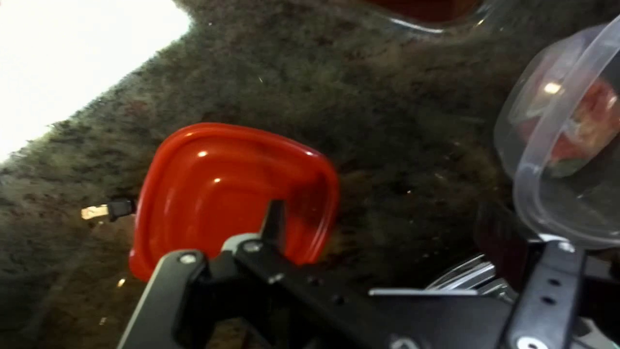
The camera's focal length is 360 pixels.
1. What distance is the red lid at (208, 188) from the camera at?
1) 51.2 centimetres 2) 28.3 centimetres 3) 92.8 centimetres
2
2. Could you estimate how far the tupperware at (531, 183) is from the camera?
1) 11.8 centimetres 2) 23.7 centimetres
2
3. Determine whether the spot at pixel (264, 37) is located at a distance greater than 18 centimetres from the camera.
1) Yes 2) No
1
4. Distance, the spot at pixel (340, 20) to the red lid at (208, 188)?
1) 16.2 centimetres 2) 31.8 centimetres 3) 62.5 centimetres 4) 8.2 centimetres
1
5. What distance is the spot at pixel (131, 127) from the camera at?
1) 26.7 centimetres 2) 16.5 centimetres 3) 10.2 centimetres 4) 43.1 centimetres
1
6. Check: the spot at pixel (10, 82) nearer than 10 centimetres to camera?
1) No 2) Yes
1
